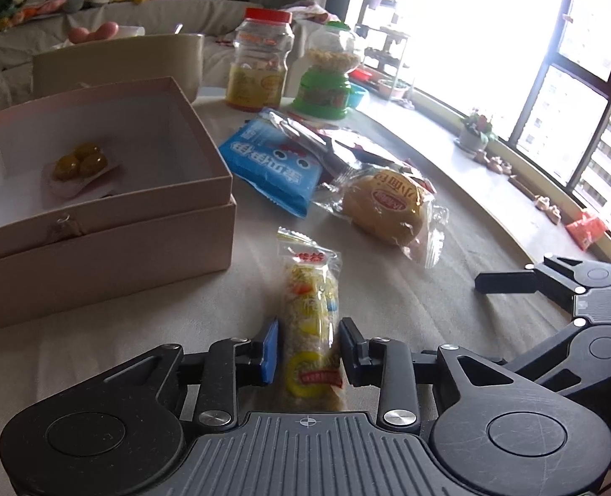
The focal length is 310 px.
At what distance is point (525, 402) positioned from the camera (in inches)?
2.14

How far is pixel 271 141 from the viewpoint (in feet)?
0.884

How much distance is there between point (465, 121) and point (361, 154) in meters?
2.598

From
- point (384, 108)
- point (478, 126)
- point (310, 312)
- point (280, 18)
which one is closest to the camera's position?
point (310, 312)

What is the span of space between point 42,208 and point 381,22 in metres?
3.699

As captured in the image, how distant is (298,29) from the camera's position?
1.269 m

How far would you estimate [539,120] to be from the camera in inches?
78.07

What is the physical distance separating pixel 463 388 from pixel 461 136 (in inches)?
109.69

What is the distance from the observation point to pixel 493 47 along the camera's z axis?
201.4cm

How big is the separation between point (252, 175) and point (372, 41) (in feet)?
12.485

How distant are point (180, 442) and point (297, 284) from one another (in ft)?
0.344

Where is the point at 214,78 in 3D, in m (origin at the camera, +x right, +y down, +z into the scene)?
(-0.419, -0.780, 1.251)

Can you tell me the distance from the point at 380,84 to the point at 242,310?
3.475m

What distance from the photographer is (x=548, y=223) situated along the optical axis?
70.14 inches

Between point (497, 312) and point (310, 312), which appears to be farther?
point (497, 312)

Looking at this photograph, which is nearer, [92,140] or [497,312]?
[497,312]

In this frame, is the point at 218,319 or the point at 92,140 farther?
the point at 92,140

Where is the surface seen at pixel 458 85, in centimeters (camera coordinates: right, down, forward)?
(146.9, -158.1, 248.9)

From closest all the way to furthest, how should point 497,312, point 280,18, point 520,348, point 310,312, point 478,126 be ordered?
1. point 310,312
2. point 520,348
3. point 497,312
4. point 280,18
5. point 478,126

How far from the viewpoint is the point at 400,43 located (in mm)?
2768

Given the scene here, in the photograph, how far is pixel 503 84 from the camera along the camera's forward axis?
2111 millimetres

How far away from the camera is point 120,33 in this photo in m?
0.262

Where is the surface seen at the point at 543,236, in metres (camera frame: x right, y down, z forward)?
(1.548, -0.083, 1.621)
